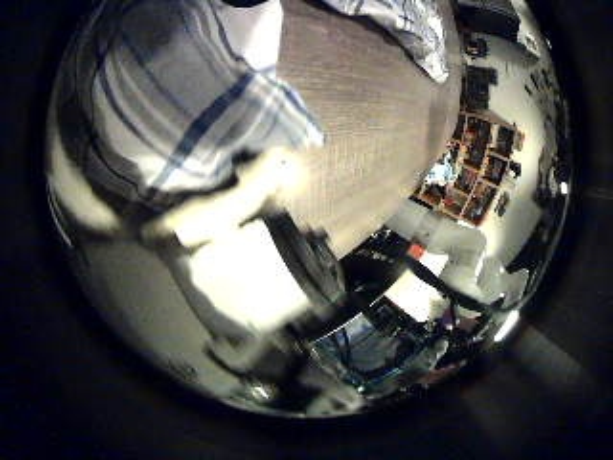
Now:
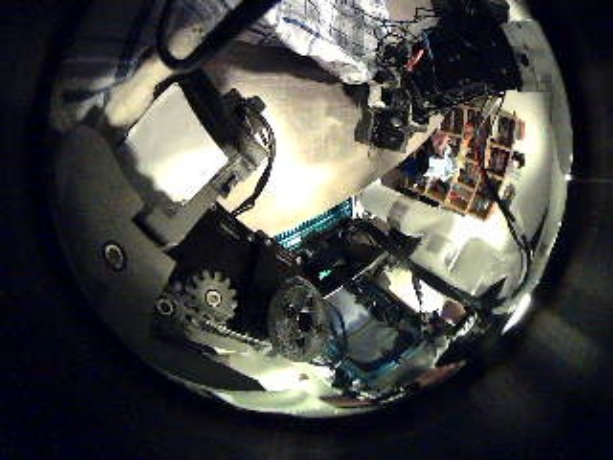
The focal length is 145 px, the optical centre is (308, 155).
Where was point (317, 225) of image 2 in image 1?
hidden
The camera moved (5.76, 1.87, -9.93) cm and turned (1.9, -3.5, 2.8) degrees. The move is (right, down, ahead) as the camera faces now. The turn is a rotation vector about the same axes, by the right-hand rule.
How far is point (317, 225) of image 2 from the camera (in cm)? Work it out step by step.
Match in image 1: hidden, so can't triangulate
Depth by eye ≈ 39.2 cm
